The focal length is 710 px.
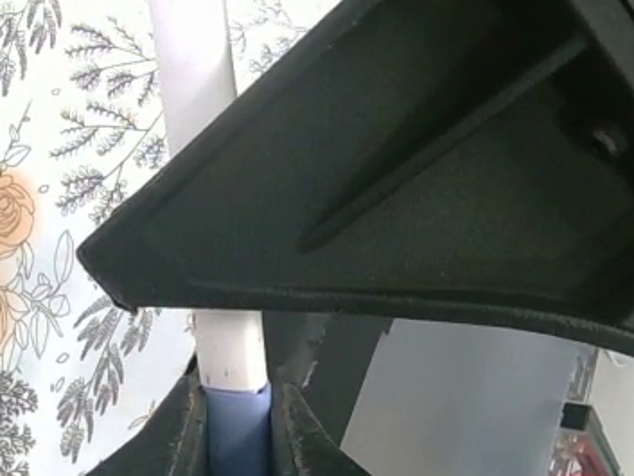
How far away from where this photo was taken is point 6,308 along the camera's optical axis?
0.24 m

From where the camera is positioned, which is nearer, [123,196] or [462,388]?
[123,196]

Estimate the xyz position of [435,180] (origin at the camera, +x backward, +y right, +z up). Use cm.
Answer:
(-10.9, 1.7, 0.8)

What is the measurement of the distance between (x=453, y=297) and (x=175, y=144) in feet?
0.16

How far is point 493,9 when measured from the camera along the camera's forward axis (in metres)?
0.10

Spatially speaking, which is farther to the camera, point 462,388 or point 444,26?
point 462,388

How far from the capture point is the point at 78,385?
26.6cm

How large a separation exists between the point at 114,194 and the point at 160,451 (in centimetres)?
20.0

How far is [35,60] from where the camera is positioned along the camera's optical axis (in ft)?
0.84

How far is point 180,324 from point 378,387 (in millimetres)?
175

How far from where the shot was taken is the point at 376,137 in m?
0.11

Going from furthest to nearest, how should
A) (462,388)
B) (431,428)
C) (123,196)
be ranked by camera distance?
(462,388)
(431,428)
(123,196)

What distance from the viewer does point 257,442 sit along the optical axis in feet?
0.39

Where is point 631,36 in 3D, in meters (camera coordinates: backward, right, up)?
(-0.094, 0.039, 0.025)

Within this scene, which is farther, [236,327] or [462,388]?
[462,388]

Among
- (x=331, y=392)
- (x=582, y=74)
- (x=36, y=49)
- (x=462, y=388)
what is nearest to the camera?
(x=582, y=74)

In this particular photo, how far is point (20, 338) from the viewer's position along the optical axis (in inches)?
9.70

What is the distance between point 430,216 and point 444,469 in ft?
1.48

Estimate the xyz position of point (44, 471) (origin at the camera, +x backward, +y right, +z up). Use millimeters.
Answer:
(-252, -104, -89)

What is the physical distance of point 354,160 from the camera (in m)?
0.11

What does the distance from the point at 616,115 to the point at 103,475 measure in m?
0.08

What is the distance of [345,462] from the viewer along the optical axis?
9.7cm

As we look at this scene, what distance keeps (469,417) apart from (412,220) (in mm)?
475
